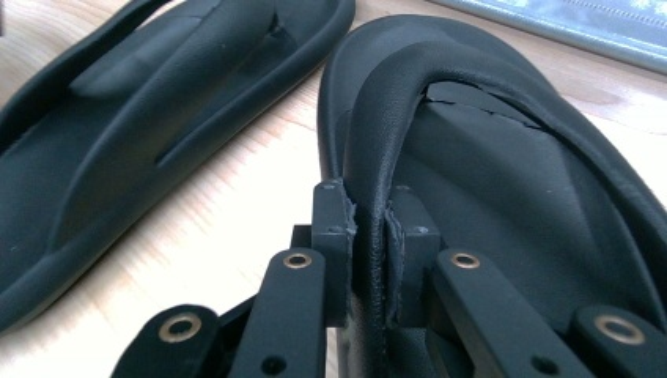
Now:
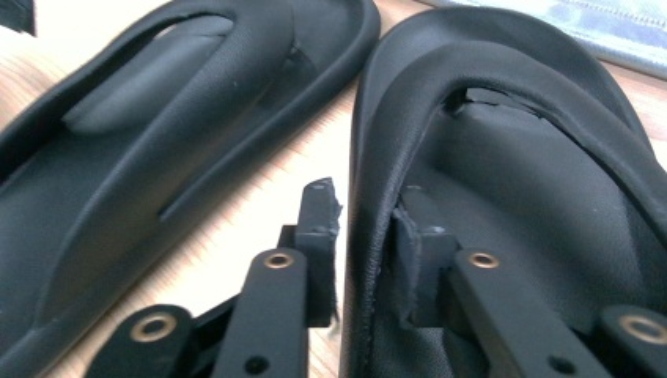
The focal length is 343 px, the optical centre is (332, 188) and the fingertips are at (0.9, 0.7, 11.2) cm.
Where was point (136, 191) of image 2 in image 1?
[136, 136]
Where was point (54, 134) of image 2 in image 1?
[62, 99]
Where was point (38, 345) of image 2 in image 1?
[49, 271]
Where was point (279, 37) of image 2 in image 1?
[262, 9]
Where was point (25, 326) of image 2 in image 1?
[39, 253]
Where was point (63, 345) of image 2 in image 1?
[70, 275]
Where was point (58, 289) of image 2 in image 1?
[69, 219]
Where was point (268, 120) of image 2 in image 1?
[253, 84]
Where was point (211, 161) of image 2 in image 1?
[203, 117]
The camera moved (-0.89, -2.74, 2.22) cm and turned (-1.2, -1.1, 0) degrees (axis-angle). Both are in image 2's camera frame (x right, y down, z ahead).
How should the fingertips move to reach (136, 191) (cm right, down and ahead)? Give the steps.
Same point in image 1: (136, 136)
Lens distortion: small
Corrected for the turn = (136, 136) rotated by (1.2, 1.1, 0) degrees = (144, 129)
Shift in y = 129 - 191 = -62 px
Pixels from centre = 129 - 188 = -59 px
Depth = (focal length × move down - pixels from centre × move ahead) / shift = (343 × (-2.74) - (-59) × 2.22) / (-62) = (-939.82 - (-130.98)) / (-62) = -808.84 / (-62) = 13.0 cm
Right of the camera = (x - centre x) × depth / focal length = (136 - 332) × 13.0 / 343 = -7.4 cm
Down from the camera = (y - centre y) × depth / focal length = (191 - 188) × 13.0 / 343 = 0.1 cm
From the fingertips = (right, down, depth) - fingertips = (-7.4, 0.1, 13.0) - (0.9, 0.7, 11.2) = (-8.3, -0.6, 1.8) cm
Would closing now pinch that exact spot? no
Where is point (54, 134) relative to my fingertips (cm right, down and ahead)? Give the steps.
Same point in image 1: (62, 99)
Lens distortion: small
Corrected for the turn = (62, 99) rotated by (1.2, 1.1, 0) degrees = (71, 93)
Shift in y = 93 - 134 = -41 px
Pixels from centre = 93 - 188 = -95 px
Depth = (focal length × move down - pixels from centre × move ahead) / shift = (343 × (-2.74) - (-95) × 2.22) / (-41) = (-939.82 - (-210.9)) / (-41) = -728.92 / (-41) = 17.8 cm
Right of the camera ≈ -14.6 cm
Down from the camera ≈ -2.8 cm
From the fingertips = (right, down, depth) - fingertips = (-14.6, -2.8, 17.8) - (0.9, 0.7, 11.2) = (-15.5, -3.5, 6.6) cm
Would closing now pinch that exact spot? no
